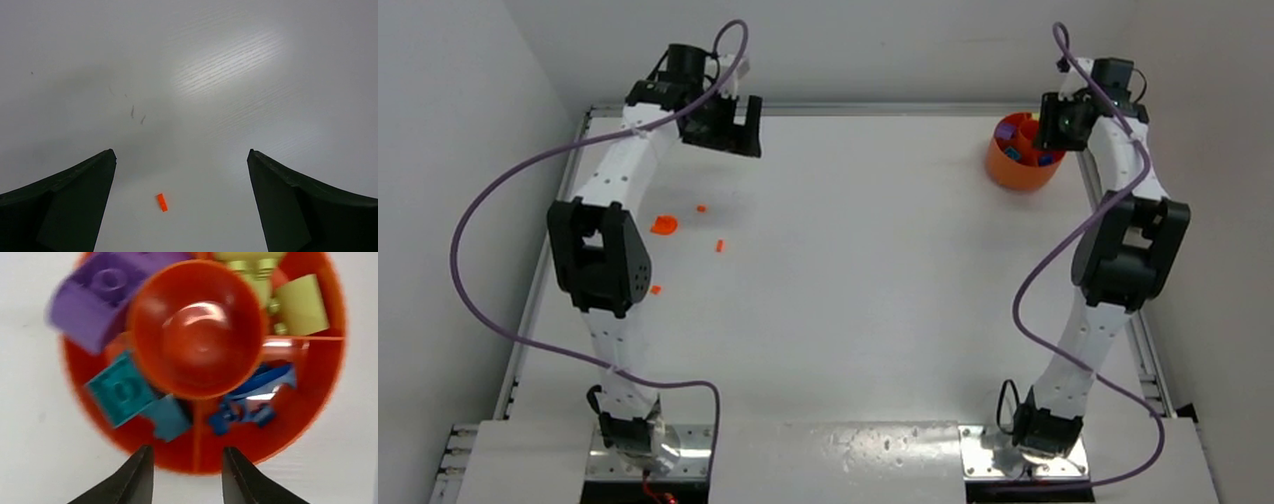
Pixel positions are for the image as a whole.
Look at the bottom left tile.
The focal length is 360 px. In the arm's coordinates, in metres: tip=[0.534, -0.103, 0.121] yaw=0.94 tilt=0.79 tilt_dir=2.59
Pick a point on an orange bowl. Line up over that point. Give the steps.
Orange bowl: pixel (335, 372)
Where the gripper would land: (194, 434)
Offset right in the image ~ 0.073 m
Offset up in the image ~ 0.034 m
Image right, in the arm's axes = (cos(yaw), sin(yaw)) = (cos(0.94), sin(0.94)) = (0.590, 0.808)
Image up, in the arm's axes = (-sin(yaw), cos(yaw)) = (-0.808, 0.590)
Move = offset right * image right + offset up * image up = 0.073 * (0.590, 0.808) + 0.034 * (-0.808, 0.590) = (0.016, 0.079) m
Target = tip + move = (0.534, -0.103) + (0.016, 0.079) = (0.550, -0.024) m
Length of the move = sqrt(0.016**2 + 0.079**2) = 0.081 m
Lined up before the move (within 0.02 m)? 0.081 >= 0.02, so no
